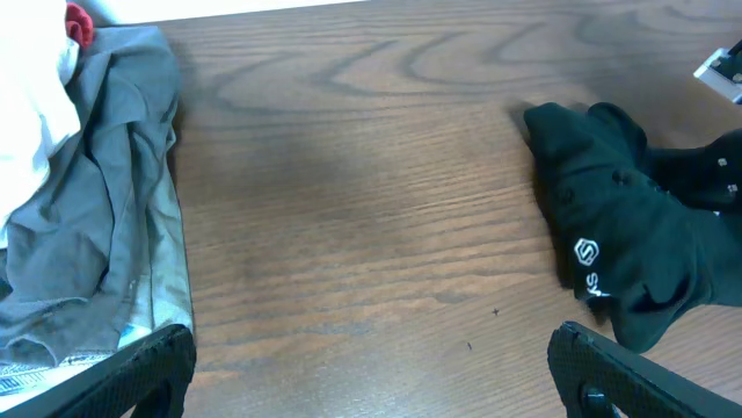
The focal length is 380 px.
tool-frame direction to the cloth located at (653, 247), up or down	Down
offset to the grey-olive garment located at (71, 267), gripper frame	Left by 170 millimeters; down by 49 millimeters; forward by 102 millimeters
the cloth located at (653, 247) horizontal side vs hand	Right
